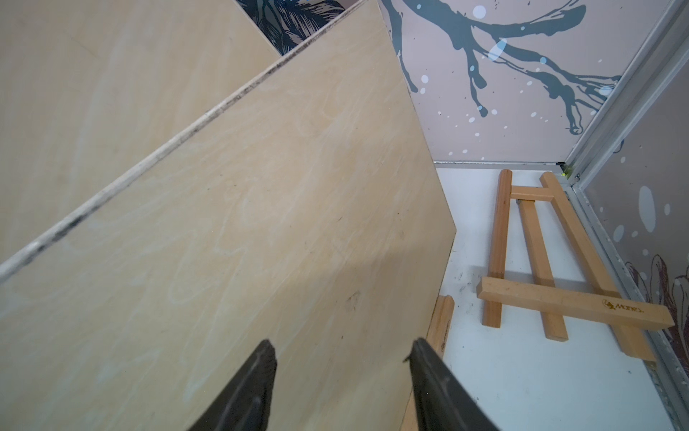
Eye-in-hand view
[request] From the camera, how far is the plywood sheet at (283,234)?
a: 22.0 centimetres
b: 14.1 centimetres
[reply] b
[request] How much lateral travel brings the tool tip in line with the plywood sheet at (283,234)?
a: right by 3.5 centimetres
b: left by 3.5 centimetres
[reply] b
[request] Which direction along the image's vertical axis must the gripper shift to point at the plywood sheet at (283,234)?
a: up
b: down
[reply] a
